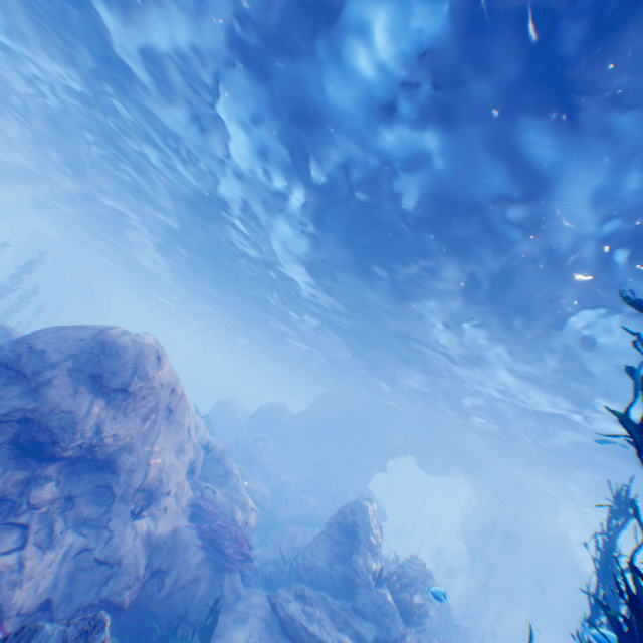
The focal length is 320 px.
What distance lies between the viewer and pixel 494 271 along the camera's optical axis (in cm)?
1073

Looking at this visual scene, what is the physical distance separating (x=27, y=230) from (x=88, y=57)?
44.9 meters

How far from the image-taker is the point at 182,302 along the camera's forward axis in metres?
35.9

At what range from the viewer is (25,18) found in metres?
11.2

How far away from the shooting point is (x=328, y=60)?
25.3 feet

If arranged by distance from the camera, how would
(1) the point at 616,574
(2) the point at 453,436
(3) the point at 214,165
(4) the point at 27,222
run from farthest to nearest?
(4) the point at 27,222 → (2) the point at 453,436 → (3) the point at 214,165 → (1) the point at 616,574

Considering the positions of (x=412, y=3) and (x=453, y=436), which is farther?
(x=453, y=436)

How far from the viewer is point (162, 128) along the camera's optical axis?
12633mm

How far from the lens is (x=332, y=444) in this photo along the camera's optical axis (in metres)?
29.3

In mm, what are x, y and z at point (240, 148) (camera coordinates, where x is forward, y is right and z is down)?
(11523, -2899, -6212)

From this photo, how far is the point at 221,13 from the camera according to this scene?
313 inches

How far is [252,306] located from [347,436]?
14823 mm

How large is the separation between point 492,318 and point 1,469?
1493 cm

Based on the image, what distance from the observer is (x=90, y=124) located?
48.4 feet

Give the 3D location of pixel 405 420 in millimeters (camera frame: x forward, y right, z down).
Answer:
(29922, 7808, 9210)

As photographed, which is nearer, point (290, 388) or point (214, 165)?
point (214, 165)

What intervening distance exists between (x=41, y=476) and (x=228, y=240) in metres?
13.6

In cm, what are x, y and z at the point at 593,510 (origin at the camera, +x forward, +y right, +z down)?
(2809, 2375, 1655)

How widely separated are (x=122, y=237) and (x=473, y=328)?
2727 centimetres

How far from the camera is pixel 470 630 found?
23984 millimetres

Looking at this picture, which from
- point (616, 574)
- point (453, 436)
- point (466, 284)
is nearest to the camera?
point (616, 574)

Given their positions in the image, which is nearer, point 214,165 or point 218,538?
point 218,538

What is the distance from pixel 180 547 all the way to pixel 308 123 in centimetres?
1228
